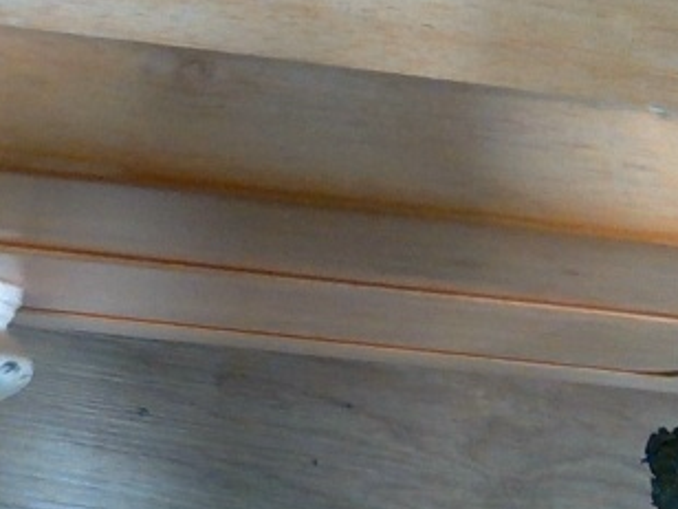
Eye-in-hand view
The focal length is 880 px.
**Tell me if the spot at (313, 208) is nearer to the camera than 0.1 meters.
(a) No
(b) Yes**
b

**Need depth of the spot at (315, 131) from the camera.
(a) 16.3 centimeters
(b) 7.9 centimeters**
b

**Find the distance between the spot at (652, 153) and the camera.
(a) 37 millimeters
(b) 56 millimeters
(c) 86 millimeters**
c

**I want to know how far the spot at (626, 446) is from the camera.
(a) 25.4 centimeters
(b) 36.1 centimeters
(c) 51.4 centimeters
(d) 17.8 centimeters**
c

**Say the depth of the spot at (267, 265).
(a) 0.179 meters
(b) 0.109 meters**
b

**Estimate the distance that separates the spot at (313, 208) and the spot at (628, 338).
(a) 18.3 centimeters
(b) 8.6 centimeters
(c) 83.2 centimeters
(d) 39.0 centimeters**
b

